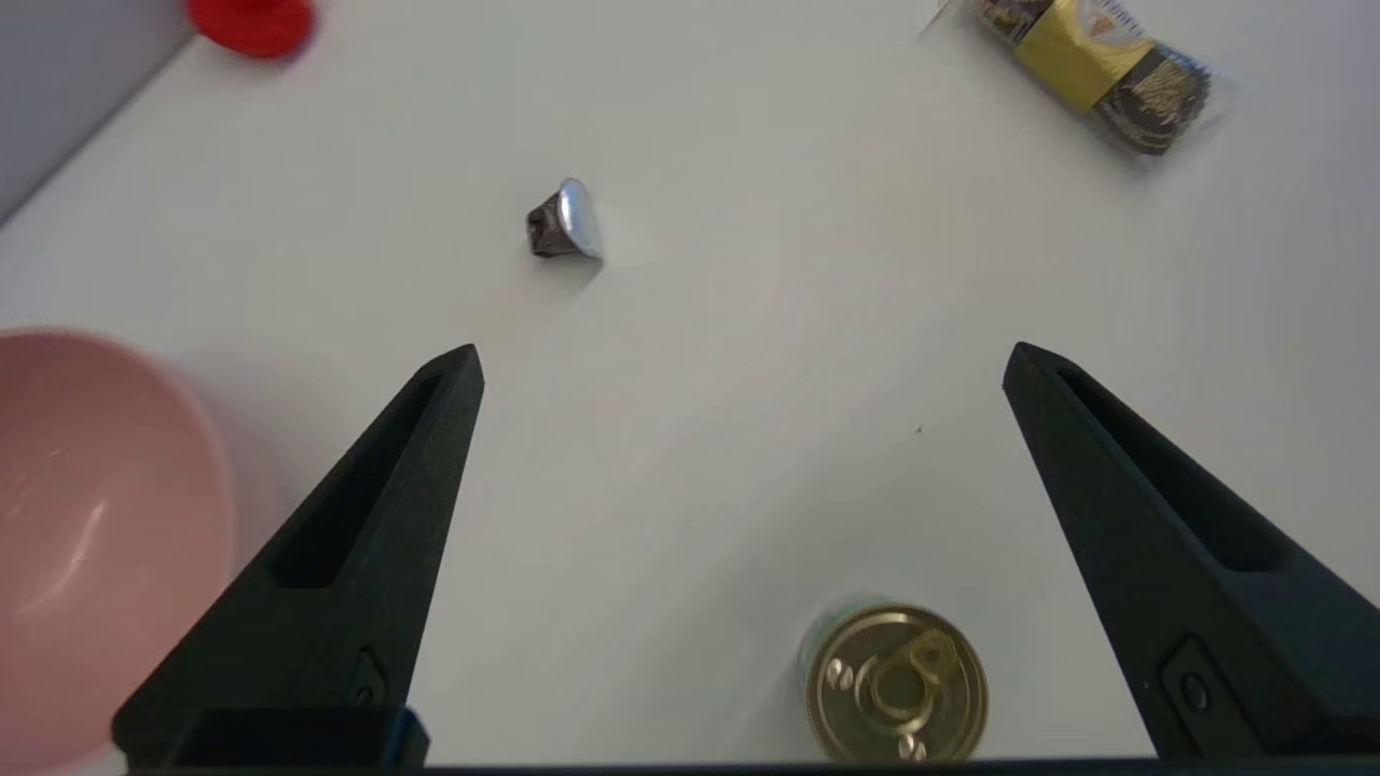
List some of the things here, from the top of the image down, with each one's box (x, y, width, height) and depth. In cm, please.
1. packaged chocolate cookie: [954, 0, 272, 156], 29.2 cm
2. pink bowl: [0, 330, 235, 444], 29.1 cm
3. metal tin can: [799, 598, 190, 165], 25.5 cm

